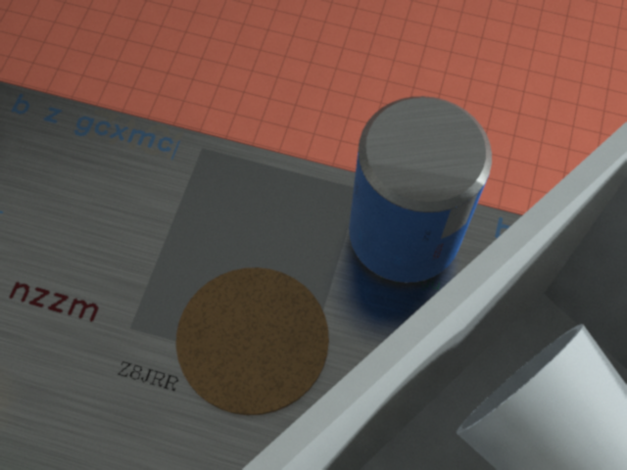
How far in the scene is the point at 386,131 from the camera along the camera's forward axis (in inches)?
18.64

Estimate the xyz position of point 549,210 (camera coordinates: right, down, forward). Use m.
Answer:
(0.091, -0.010, 0.331)

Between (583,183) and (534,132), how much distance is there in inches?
55.11

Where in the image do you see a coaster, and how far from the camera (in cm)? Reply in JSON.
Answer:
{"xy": [252, 341], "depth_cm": 53.2}

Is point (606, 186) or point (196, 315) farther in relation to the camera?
point (196, 315)

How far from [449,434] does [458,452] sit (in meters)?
0.01

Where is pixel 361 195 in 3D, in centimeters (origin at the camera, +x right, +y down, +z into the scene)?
(2.8, -2.3, 48.7)

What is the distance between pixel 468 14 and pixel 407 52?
0.553 ft

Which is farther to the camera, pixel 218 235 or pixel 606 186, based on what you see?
pixel 218 235

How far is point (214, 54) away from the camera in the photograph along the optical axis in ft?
5.76

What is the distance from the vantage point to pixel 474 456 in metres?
0.50

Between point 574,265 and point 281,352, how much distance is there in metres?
0.18

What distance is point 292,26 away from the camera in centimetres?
178.7

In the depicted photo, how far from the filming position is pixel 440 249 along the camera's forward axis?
50.9cm

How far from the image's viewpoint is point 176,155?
592 millimetres

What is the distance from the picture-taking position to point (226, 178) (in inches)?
23.03

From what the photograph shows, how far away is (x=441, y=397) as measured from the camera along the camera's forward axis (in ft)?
1.70

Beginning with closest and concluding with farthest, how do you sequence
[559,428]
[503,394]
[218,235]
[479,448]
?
[559,428] < [479,448] < [503,394] < [218,235]
